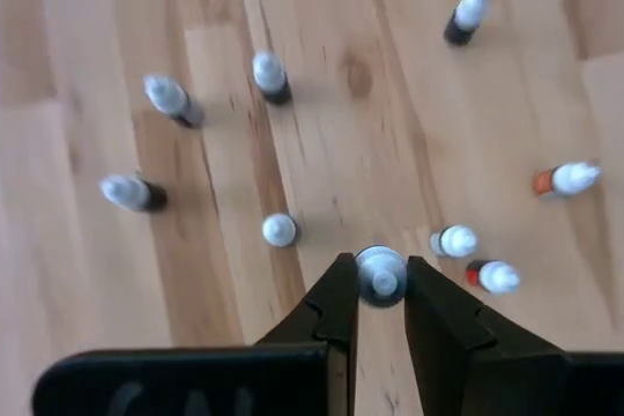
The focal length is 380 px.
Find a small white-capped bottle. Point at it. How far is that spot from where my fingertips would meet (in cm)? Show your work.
Where the fingertips would meet: pixel (391, 277), depth: about 11.0 cm
Small white-capped bottle: pixel (269, 74), depth: about 21.5 cm
Ahead = object depth - fingertip depth = 21.5 - 11.0 = 10.5 cm
Right of the fingertips: about -6.0 cm
Down from the fingertips: about -9.8 cm
Straight-line distance = sqrt(ahead^2 + right^2 + down^2) = sqrt(10.5^2 + (-6.0)^2 + (-9.8)^2) = 15.6 cm
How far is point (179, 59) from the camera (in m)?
0.253
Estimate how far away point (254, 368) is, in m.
0.035
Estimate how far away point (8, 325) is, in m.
0.231
